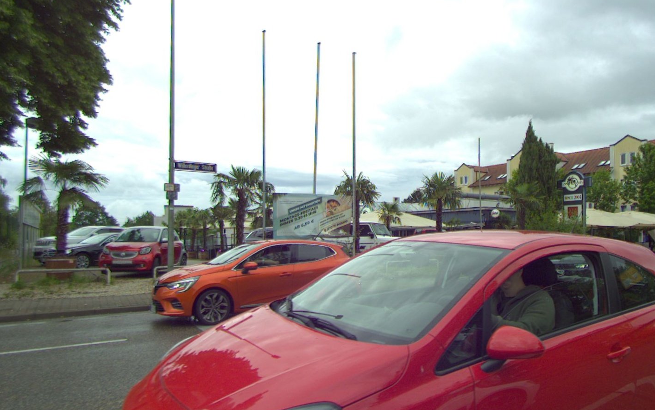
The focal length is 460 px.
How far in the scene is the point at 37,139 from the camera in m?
16.9

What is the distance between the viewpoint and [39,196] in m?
12.3

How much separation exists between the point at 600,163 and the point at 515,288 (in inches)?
2378

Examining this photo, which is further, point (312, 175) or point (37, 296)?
point (312, 175)

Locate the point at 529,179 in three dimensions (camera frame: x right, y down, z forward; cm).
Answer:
(944, -115, 2096)

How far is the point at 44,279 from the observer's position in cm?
1145

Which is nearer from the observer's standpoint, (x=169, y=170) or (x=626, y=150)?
(x=169, y=170)

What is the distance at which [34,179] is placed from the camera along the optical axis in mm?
11867

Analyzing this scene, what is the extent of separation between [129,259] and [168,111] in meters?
4.46

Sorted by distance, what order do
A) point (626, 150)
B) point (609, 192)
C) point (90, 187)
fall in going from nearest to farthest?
point (90, 187) < point (609, 192) < point (626, 150)

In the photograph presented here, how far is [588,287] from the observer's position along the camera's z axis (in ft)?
10.6

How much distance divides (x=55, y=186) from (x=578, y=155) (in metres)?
68.4

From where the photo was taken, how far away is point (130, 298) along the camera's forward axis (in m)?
10.2

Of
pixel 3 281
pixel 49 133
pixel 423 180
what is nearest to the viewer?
pixel 3 281

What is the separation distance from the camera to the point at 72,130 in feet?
50.9

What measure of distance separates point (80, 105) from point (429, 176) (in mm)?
12952

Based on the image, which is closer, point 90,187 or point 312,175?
point 90,187

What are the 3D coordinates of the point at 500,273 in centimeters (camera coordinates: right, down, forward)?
(86, 33, 224)

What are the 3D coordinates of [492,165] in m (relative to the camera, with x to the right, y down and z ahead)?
(28.97, -6.57, 79.27)

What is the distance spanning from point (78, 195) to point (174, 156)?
2.57m

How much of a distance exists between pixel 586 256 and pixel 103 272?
40.3 ft

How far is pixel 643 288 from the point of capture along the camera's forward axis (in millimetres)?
3049

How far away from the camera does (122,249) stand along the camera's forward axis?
1365 centimetres
